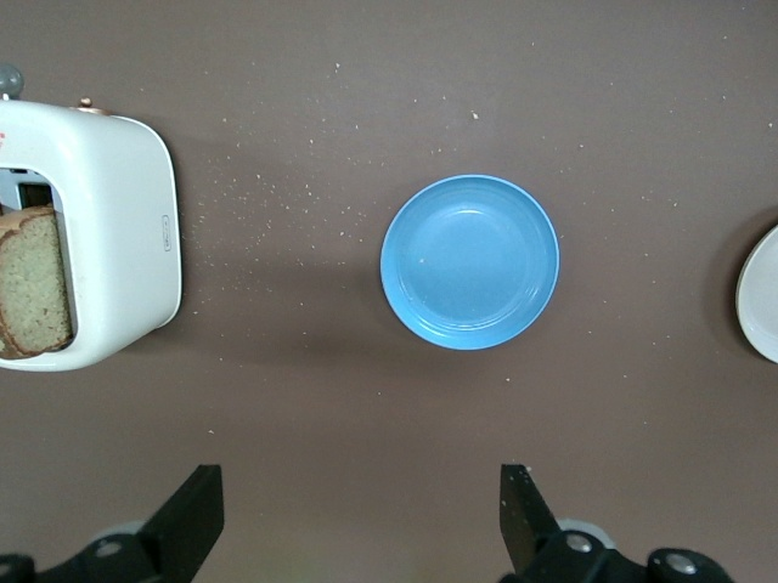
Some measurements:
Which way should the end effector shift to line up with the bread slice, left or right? left
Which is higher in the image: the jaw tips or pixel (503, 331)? pixel (503, 331)
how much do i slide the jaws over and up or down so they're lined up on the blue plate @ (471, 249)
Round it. right: 10 cm; up: 8 cm
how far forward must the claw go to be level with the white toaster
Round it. 24 cm
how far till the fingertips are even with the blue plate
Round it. 38 cm
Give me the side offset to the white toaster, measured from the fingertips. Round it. left: 23 cm
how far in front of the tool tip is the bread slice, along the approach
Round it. 19 cm
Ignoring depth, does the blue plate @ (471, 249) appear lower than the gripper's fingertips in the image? no
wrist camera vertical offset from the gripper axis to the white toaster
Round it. up: 15 cm
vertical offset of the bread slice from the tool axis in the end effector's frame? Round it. up: 5 cm
